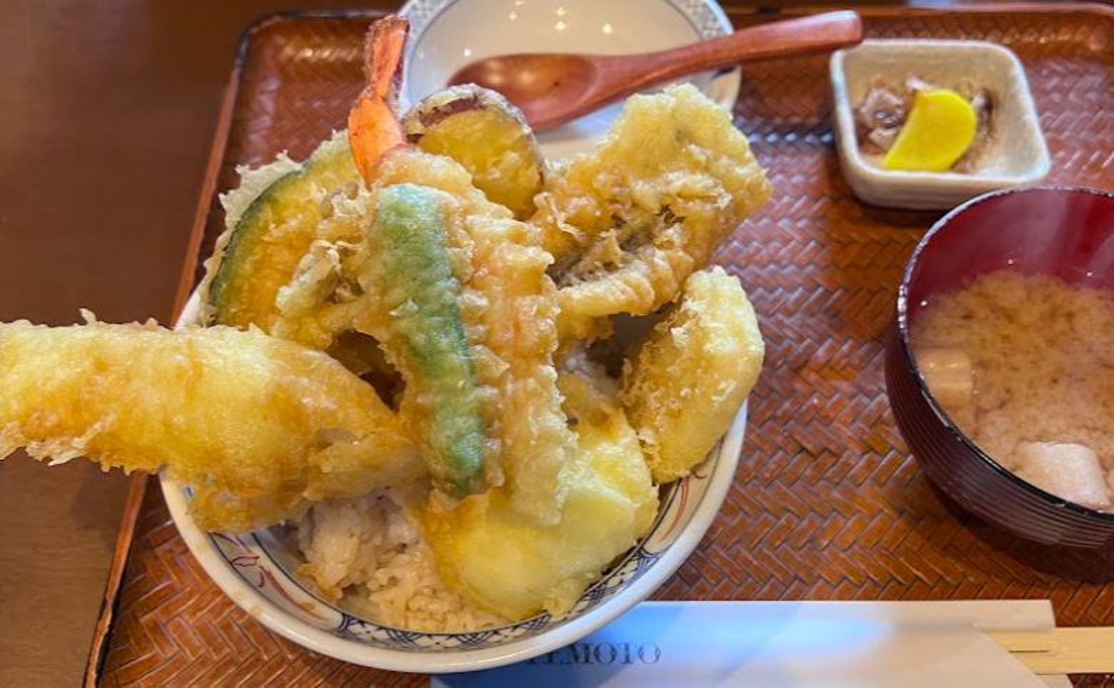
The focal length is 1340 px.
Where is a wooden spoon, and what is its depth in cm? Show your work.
Position in the image: (637, 72)
Endpoints: (449, 83), (860, 29)
Apparent span = sqrt((860 - 449)^2 + (83 - 29)^2) = 415 px
Physical span: about 15.6 cm
Distance from the camera = focal length * physical span / apparent span = 1340 * 15.6 / 415 = 50.4 cm
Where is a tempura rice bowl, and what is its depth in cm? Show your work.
Position in the image: (469, 650)
Endpoints: (233, 598), (687, 555)
Apparent span = sqrt((687 - 233)^2 + (598 - 555)^2) = 456 px
Physical span: about 11.9 cm
Distance from the camera = focal length * physical span / apparent span = 1340 * 11.9 / 456 = 35.0 cm
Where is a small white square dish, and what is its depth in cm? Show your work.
Position in the image: (944, 72)
Endpoints: (833, 100), (1044, 143)
Apparent span = sqrt((1044 - 833)^2 + (143 - 100)^2) = 215 px
Physical span: about 7.8 cm
Distance from the camera = focal length * physical span / apparent span = 1340 * 7.8 / 215 = 48.6 cm
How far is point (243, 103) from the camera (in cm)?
51.1
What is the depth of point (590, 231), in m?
0.368
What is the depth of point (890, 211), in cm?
48.1
